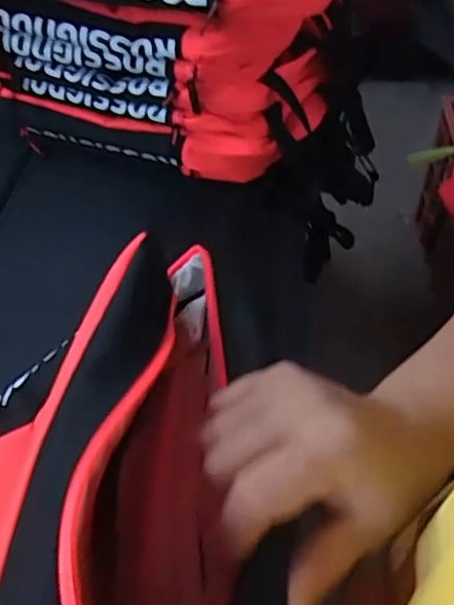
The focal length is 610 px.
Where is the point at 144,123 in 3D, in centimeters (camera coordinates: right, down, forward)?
(-11.3, -24.4, 80.6)

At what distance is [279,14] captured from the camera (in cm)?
63.4

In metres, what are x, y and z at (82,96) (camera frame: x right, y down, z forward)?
(-0.196, -0.280, 0.799)

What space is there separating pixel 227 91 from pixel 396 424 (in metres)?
0.57

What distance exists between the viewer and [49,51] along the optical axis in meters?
0.75

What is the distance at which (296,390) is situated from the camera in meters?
0.28

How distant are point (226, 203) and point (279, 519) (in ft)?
2.15

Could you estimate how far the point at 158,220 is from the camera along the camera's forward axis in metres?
0.83

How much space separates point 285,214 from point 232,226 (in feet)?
0.26

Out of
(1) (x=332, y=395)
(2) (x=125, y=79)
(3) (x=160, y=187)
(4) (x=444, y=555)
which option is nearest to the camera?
(4) (x=444, y=555)

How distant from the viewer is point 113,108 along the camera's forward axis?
79.5cm

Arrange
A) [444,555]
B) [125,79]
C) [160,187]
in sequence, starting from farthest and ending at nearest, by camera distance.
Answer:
1. [160,187]
2. [125,79]
3. [444,555]

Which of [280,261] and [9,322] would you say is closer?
[9,322]

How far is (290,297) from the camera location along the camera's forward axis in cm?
89.1

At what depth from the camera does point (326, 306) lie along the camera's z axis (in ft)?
2.96

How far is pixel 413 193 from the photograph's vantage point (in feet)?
6.40

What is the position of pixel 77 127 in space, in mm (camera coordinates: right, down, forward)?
(-210, -246, 833)

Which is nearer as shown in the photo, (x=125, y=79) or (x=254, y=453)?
(x=254, y=453)

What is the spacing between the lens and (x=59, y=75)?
0.79 meters

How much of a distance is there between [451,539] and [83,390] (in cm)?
41.0

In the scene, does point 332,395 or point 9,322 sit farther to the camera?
point 9,322

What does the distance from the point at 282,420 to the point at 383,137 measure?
6.339ft

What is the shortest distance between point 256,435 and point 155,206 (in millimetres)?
619
